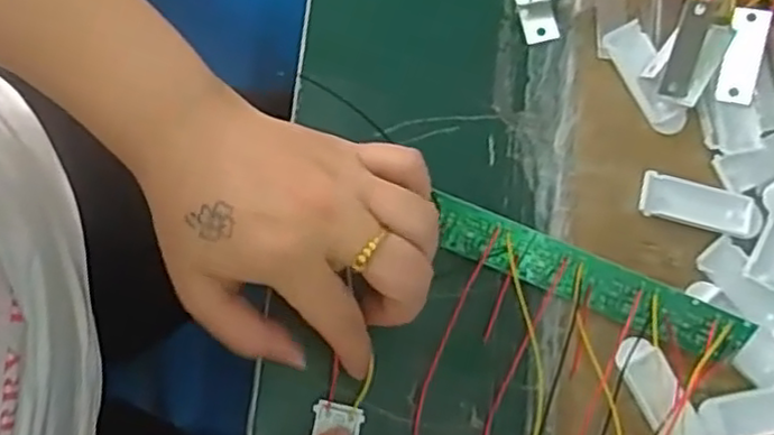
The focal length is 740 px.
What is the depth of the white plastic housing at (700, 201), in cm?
35.3
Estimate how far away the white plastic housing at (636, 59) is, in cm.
36.6
